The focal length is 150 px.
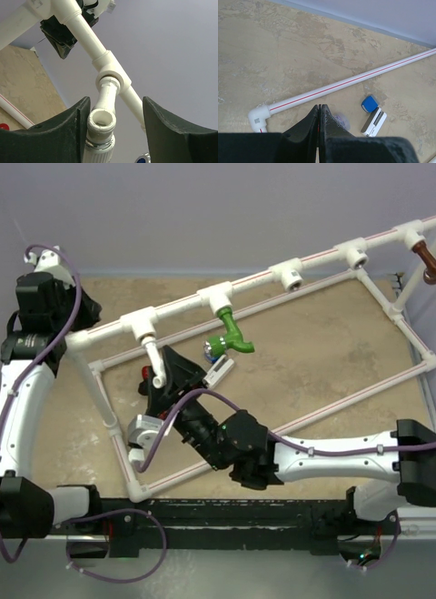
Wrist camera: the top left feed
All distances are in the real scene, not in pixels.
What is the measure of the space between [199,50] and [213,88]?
169mm

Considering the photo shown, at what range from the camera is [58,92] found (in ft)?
2.608

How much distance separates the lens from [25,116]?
50.2 cm

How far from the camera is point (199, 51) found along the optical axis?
0.599 meters

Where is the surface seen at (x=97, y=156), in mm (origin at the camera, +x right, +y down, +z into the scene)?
(-10, 62, 122)

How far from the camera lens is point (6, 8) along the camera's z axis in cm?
55.4

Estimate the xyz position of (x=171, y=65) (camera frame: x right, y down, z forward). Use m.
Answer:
(0.277, -0.073, 0.635)

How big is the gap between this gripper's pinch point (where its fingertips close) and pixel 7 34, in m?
0.185

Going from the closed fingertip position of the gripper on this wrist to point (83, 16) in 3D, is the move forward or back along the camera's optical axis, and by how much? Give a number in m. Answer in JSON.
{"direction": "forward", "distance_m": 0.142}

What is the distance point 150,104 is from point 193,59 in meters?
0.600

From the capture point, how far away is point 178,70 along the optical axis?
627 mm

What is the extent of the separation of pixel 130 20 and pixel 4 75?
556 mm

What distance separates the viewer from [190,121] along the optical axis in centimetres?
62.2

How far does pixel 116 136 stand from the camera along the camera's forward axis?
0.734 metres

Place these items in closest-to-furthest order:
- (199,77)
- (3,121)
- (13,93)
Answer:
(3,121), (13,93), (199,77)

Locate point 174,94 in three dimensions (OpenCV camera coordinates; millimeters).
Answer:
(290, 60, 638)

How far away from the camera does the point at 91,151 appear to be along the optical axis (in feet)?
0.397

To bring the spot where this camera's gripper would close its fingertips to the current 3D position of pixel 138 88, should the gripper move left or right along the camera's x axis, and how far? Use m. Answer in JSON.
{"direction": "right", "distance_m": 0.128}

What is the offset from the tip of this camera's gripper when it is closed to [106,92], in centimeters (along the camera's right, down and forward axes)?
(-1.0, -0.6, 0.7)

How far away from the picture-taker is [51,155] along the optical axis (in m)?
0.064

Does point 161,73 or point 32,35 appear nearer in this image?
point 161,73

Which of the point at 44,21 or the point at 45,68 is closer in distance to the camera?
the point at 44,21

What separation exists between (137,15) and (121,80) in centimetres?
56.3

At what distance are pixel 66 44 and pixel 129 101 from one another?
0.521 feet

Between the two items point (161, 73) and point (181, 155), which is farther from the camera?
point (161, 73)

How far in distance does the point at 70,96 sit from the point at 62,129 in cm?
73.9

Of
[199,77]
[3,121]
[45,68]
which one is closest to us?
[3,121]
